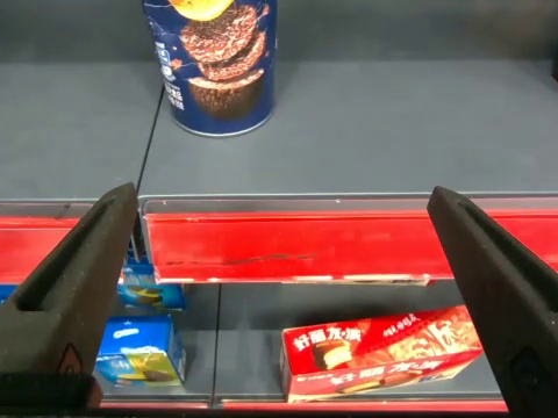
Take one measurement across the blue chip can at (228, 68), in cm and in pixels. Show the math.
Real size ≈ 6.4 cm
Opposite edges: (161, 68), (272, 68)
Size in the image = 272 - 161 = 111 px
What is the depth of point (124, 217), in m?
0.11
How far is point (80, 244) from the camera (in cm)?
9.2
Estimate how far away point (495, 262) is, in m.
0.09
